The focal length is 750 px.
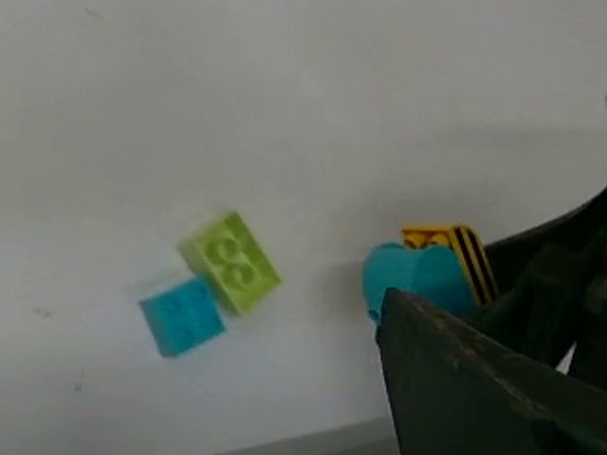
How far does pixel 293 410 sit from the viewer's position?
1.369ft

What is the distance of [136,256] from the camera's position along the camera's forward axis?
377mm

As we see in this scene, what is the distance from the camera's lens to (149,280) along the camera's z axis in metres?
0.379

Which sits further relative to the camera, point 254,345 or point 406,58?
point 406,58

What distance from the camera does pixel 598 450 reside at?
74mm

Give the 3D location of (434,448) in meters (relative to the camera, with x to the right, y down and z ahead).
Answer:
(0.020, 0.034, 0.118)

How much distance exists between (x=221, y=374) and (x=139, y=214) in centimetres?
9.5

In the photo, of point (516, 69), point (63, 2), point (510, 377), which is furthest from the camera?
point (516, 69)

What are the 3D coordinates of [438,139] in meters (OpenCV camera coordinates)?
(0.087, -0.058, 0.505)

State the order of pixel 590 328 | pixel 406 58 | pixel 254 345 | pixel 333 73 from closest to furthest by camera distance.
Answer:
pixel 590 328 → pixel 254 345 → pixel 333 73 → pixel 406 58

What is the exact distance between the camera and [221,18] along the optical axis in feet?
1.395

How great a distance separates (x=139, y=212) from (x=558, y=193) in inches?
12.69

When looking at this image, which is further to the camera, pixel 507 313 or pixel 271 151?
pixel 271 151

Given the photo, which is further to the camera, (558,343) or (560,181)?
(560,181)

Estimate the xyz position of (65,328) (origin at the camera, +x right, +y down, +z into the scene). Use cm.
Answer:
(-11.5, 4.9, 35.2)

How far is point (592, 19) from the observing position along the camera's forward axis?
61.4cm

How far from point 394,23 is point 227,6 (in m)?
0.125

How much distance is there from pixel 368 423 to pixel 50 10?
0.290m

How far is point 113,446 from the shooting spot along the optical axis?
357 mm

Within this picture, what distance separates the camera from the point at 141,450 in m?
0.365

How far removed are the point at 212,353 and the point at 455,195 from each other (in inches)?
8.06

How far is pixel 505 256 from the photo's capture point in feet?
1.225

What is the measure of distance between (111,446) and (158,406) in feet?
0.101
